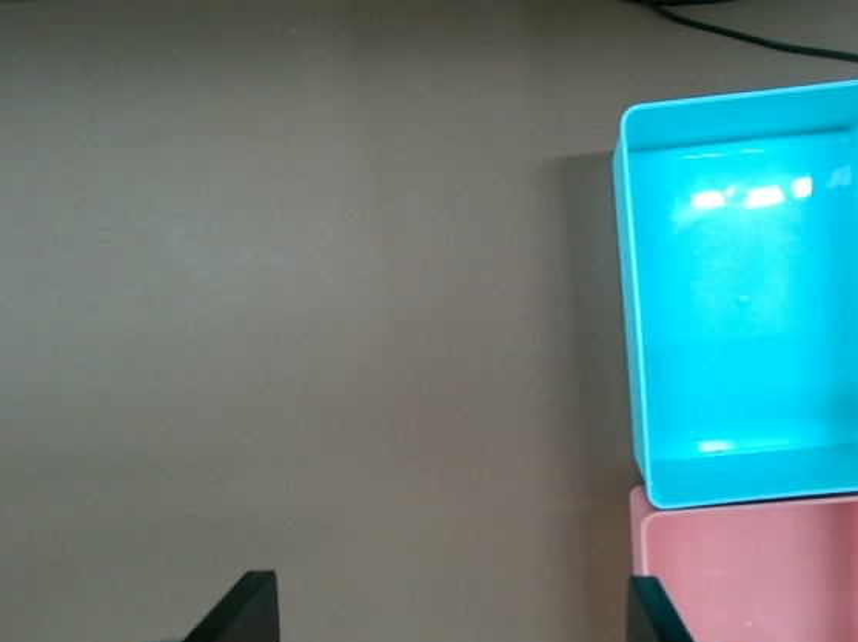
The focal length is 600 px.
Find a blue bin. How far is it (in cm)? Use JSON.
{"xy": [781, 211], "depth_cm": 55.5}
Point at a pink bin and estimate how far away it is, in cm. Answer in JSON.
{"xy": [809, 585], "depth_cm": 59.1}
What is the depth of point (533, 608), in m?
0.605
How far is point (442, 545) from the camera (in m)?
0.600
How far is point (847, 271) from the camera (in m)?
0.559
